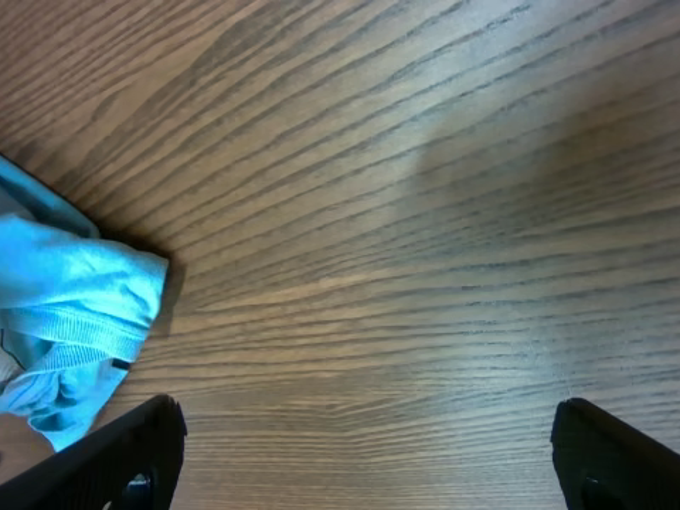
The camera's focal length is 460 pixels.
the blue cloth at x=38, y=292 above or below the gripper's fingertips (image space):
above
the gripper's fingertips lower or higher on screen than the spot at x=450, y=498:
higher
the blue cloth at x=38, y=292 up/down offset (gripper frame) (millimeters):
50 down
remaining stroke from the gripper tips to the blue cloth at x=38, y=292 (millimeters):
141
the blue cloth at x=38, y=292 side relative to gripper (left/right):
left
